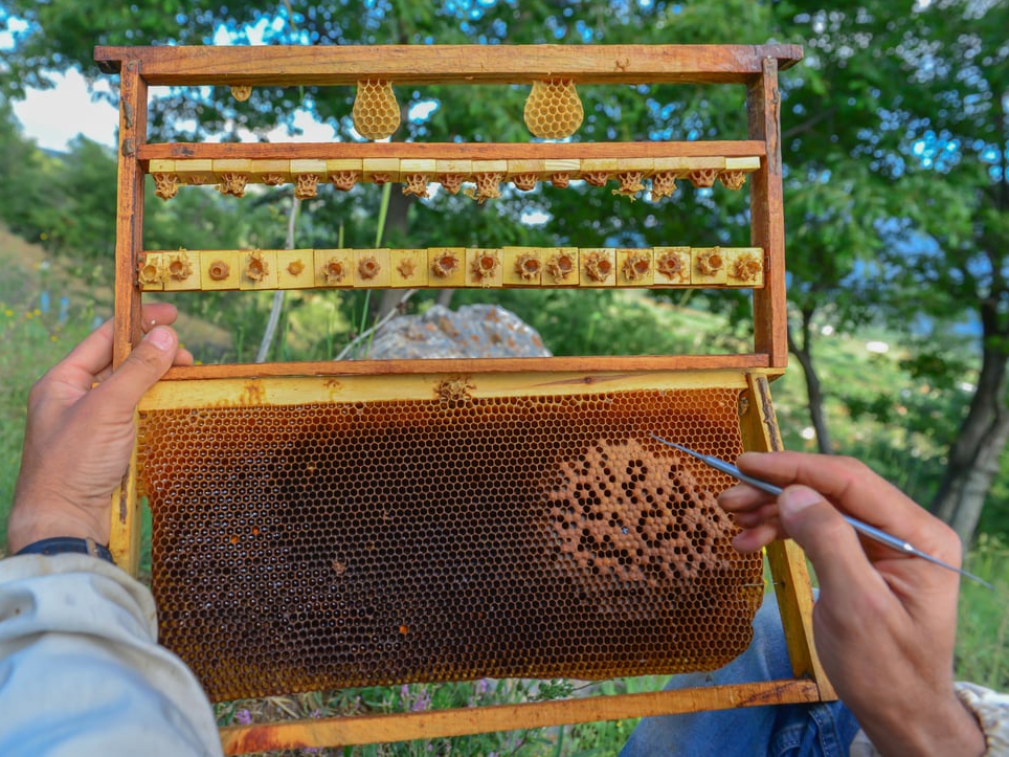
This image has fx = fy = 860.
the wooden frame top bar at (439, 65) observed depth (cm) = 56.6
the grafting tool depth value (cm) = 42.2
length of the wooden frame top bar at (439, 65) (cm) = 46.4
